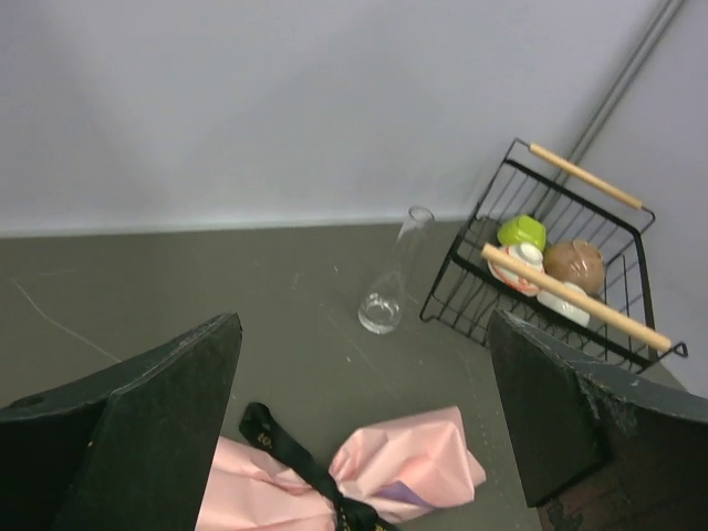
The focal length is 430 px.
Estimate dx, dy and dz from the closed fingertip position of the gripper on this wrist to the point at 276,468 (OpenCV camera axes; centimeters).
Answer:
(-9.2, 20.2, 32.0)

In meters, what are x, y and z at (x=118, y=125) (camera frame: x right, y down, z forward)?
(-0.345, -0.202, 0.614)

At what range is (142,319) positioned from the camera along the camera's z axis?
1.956 feet

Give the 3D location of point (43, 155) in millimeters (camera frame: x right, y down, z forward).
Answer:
(-448, -157, 605)

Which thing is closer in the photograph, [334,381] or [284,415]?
[284,415]

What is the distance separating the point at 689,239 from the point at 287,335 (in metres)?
0.754

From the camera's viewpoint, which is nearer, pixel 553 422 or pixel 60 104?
pixel 553 422

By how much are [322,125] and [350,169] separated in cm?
11.1

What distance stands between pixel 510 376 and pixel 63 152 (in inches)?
27.69

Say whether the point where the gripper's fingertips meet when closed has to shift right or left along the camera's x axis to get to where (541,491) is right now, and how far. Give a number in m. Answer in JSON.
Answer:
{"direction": "right", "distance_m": 0.044}

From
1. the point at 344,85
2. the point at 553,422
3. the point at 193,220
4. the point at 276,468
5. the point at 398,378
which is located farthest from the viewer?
the point at 193,220

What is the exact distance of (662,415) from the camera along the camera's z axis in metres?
0.062

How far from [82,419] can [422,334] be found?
65.5 centimetres

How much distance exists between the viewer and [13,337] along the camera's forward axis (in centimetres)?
53.3

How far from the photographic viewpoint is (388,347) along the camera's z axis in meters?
0.665

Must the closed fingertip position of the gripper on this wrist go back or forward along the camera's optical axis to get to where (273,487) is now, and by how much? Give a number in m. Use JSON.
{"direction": "forward", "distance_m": 0.280}

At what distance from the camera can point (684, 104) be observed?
0.791 m

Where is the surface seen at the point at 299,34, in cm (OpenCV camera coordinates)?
(-8.7, -33.3, 61.7)

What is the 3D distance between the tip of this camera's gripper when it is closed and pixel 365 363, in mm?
500

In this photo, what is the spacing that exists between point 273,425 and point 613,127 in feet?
2.961

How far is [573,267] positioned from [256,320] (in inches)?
24.24

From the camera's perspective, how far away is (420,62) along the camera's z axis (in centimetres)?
71.5

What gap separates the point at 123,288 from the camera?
626 mm

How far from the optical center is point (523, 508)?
0.533 meters

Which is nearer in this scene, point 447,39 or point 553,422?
point 553,422

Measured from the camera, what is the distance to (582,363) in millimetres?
95

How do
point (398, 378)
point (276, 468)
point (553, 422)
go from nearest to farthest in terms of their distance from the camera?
point (553, 422)
point (276, 468)
point (398, 378)
